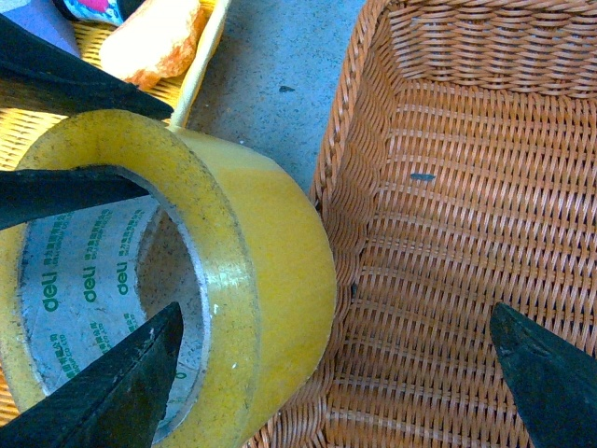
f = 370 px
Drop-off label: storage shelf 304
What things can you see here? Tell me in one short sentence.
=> I can see a roll of yellowish tape, black gripper parts, a brown woven basket, part of a yellow container, and an orange and white object on a grey surface.
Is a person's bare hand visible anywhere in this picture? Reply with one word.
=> No
Say whether the basket floor at (466, 187) is located less than 5.1 in from the camera that shot this. Yes or no?
=> no
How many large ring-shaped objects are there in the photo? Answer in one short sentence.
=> There is one large ring-shaped object.
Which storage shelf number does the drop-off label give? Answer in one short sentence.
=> The label gives storage shelf 304.
